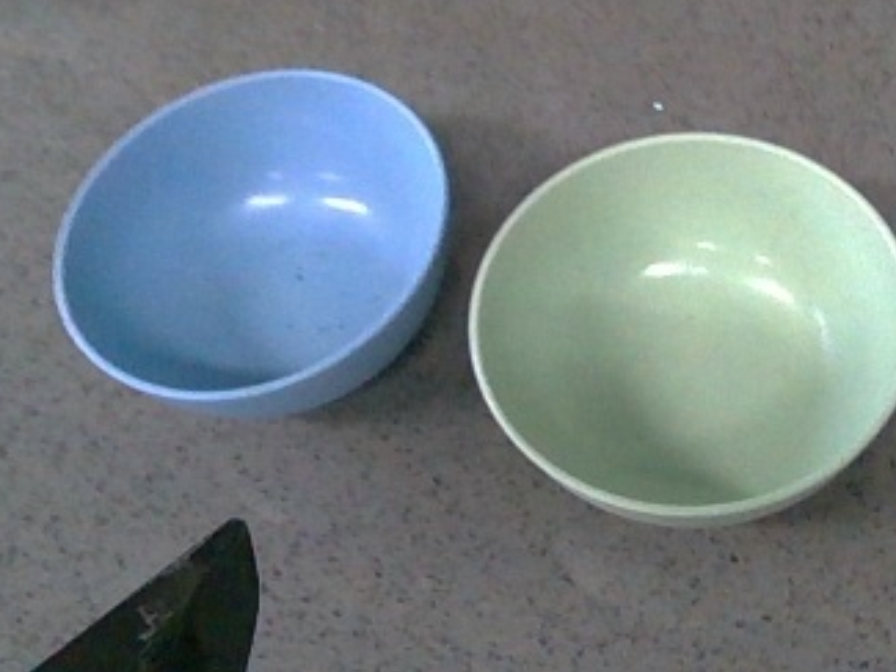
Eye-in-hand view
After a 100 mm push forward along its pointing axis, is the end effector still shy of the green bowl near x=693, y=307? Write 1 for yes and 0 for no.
1
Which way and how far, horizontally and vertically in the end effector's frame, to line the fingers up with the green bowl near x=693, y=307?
The gripper should go 2.6 cm right and 12.6 cm down.
